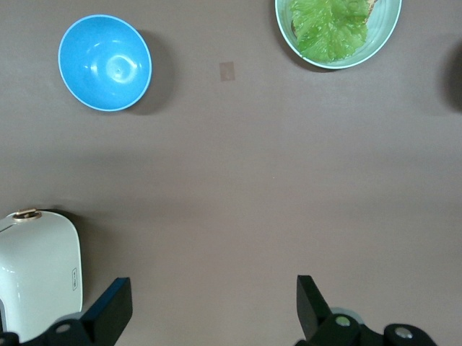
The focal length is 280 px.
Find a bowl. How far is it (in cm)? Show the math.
Location: (105, 63)
Edge pixels: (73, 94), (136, 31)
Size in the image = √((136 − 73)² + (94 − 31)²) = 89 px
Actual size ≈ 13.5 cm
Distance from the camera = focal length × actual size ÷ size in the image = 280 × 13.5 ÷ 89 = 42.5 cm
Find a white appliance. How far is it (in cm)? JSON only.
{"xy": [40, 268], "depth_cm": 40.4}
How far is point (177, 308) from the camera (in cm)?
56.4
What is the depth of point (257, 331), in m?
0.582
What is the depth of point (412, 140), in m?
0.504
